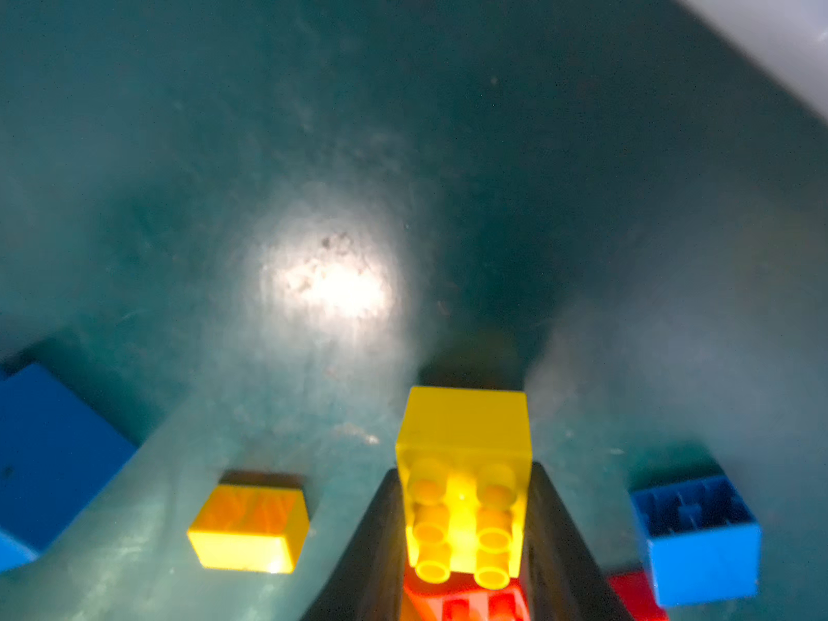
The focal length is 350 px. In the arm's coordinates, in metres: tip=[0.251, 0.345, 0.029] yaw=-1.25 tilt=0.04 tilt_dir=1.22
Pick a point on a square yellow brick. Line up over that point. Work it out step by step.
Square yellow brick: at (248, 533)
Spot straight below the gripper: (453, 499)
Error right in the picture ≈ -0.064 m
Error up in the picture ≈ -0.022 m
Picture right, in the arm's axes = (cos(yaw), sin(yaw)) = (cos(-1.25), sin(-1.25)) = (0.315, -0.949)
Picture up, in the arm's axes = (-sin(yaw), cos(yaw)) = (0.949, 0.315)
Move = error right · picture right + error up · picture up = -0.064 · (0.315, -0.949) + (-0.022) · (0.949, 0.315) = (-0.041, 0.054) m
Target = tip + move = (0.251, 0.345) + (-0.041, 0.054) = (0.210, 0.399) m
Distance to move = √((-0.041)² + 0.054²) = 0.068 m
Lined up before moving (within 0.02 m)? 0.068 ≥ 0.02, so no
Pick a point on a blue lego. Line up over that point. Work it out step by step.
Blue lego: at (41, 454)
Spot straight below the gripper: (453, 499)
Error right in the picture ≈ -0.112 m
Error up in the picture ≈ 0.011 m
Picture right, in the arm's axes = (cos(yaw), sin(yaw)) = (cos(-1.25), sin(-1.25)) = (0.315, -0.949)
Picture up, in the arm's axes = (-sin(yaw), cos(yaw)) = (0.949, 0.315)
Move = error right · picture right + error up · picture up = -0.112 · (0.315, -0.949) + 0.011 · (0.949, 0.315) = (-0.025, 0.110) m
Target = tip + move = (0.251, 0.345) + (-0.025, 0.110) = (0.226, 0.455) m
Distance to move = √((-0.025)² + 0.110²) = 0.113 m
Lined up before moving (within 0.02 m)? 0.113 ≥ 0.02, so no
